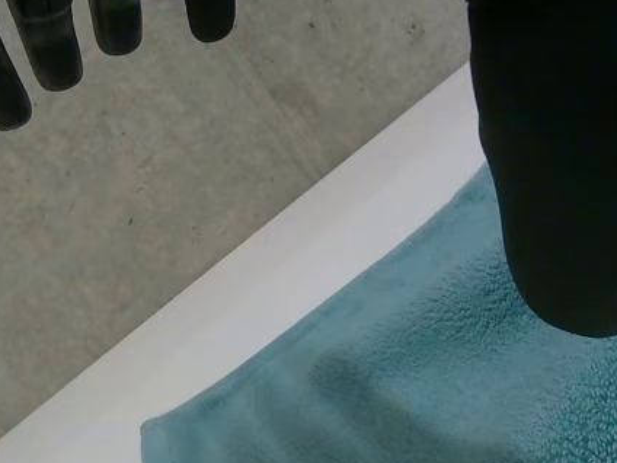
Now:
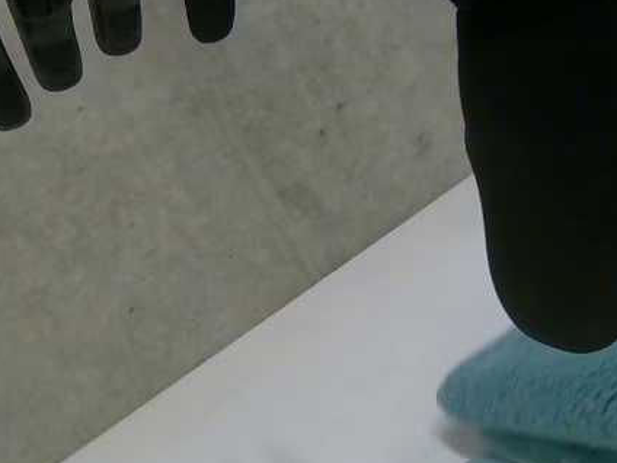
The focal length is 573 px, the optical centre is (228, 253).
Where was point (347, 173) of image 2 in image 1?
[339, 67]
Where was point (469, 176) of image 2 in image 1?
[466, 63]
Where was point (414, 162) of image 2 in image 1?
[408, 51]
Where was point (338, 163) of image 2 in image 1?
[330, 57]
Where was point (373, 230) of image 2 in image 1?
[370, 125]
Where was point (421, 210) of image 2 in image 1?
[418, 101]
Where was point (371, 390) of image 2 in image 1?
[376, 257]
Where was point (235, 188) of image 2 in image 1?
[225, 89]
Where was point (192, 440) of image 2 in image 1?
[201, 334]
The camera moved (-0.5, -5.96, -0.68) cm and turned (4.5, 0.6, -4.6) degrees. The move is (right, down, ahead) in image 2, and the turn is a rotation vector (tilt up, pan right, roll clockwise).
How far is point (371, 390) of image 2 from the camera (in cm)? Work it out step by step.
Match in image 1: (376, 257)
Lens distortion: small
Without the rotation = (376, 257) rotated by (-4.5, -0.6, 4.6) degrees = (368, 314)
Disparity in y = 314 − 390 = -76 px
Pixels from centre = 314 − 253 = 61 px
Depth = (focal length × move down − pixels from centre × move ahead) ÷ disparity = (573 × (-5.96) − 61 × (-0.68)) ÷ (-76) = (-3415.08 − (-41.48)) ÷ (-76) = -3373.6 ÷ (-76) = 44.4 cm
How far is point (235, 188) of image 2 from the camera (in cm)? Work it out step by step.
Match in image 1: (225, 89)
Lens distortion: small
Without the rotation = (225, 89) rotated by (-4.5, -0.6, 4.6) degrees = (230, 137)
Disparity in y = 137 − 188 = -51 px
Pixels from centre = 137 − 253 = -116 px
Depth = (focal length × move down − pixels from centre × move ahead) ÷ disparity = (573 × (-5.96) − (-116) × (-0.68)) ÷ (-51) = (-3415.08 − 78.88) ÷ (-51) = -3493.96 ÷ (-51) = 68.5 cm
